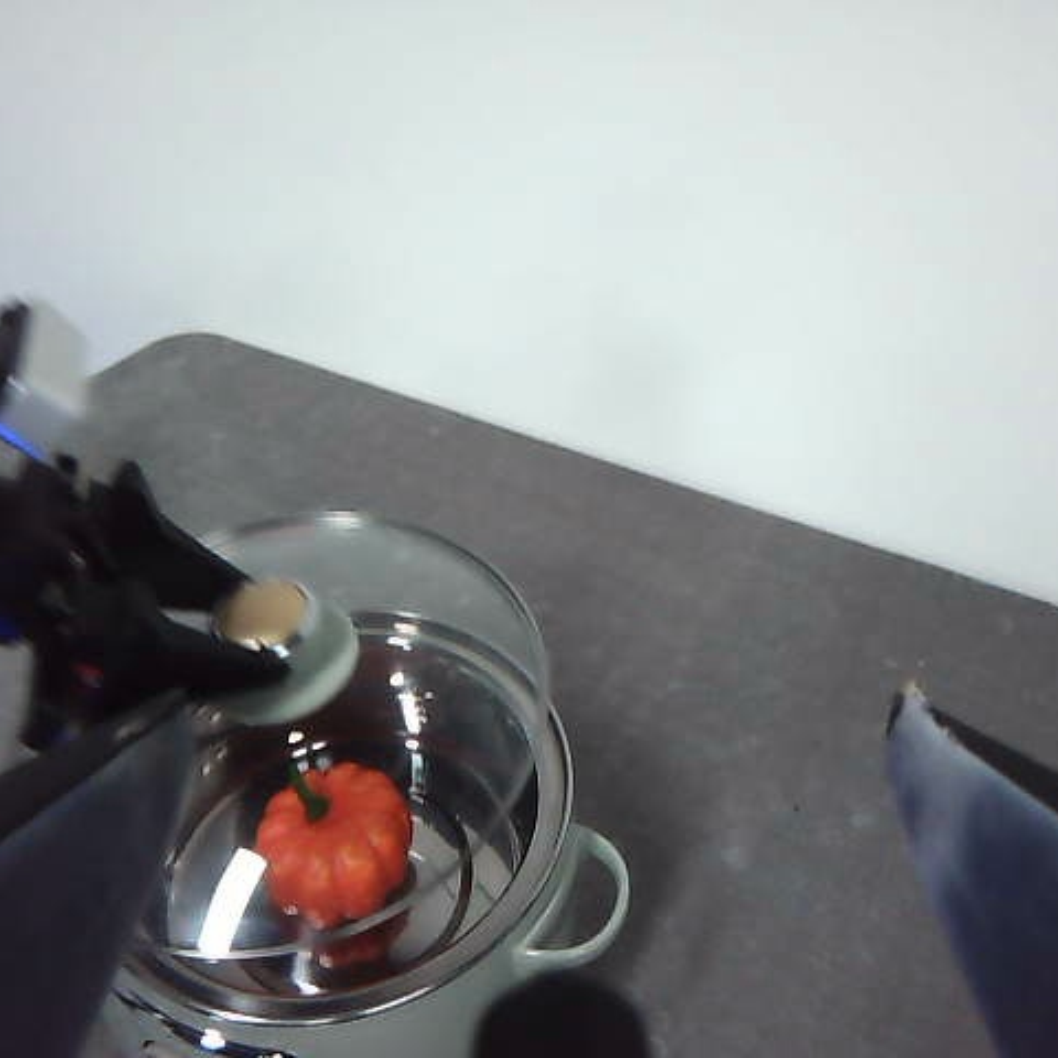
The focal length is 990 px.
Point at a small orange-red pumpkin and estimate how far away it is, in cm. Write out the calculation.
Location: (333, 838)
Endpoints: (313, 770), (360, 917)
Size in pixels = √((360 - 313)² + (917 - 770)²) = 154 px
Physical size ≈ 7.8 cm
Distance = focal length × physical size / size in pixels = 990 × 7.8 / 154 = 50.1 cm
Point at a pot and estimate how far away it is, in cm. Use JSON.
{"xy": [549, 882], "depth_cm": 45.6}
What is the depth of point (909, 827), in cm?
12.3
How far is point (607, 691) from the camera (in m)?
0.72
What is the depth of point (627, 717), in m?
0.70
